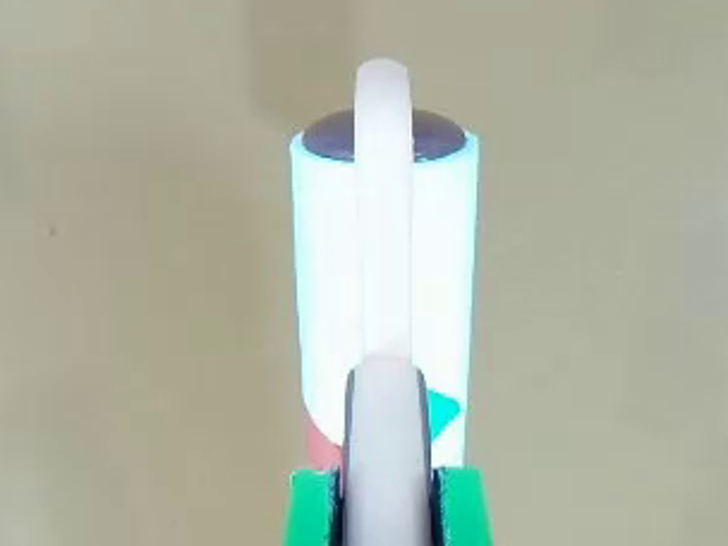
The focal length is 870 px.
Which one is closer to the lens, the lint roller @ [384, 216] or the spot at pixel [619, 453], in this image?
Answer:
lint roller @ [384, 216]
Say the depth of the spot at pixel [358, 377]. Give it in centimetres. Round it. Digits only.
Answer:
15
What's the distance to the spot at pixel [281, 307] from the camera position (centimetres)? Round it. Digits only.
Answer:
43
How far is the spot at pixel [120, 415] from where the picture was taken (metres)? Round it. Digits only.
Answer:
0.43
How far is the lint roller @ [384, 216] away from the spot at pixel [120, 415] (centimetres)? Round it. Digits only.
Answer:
32
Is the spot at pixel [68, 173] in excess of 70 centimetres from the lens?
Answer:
No
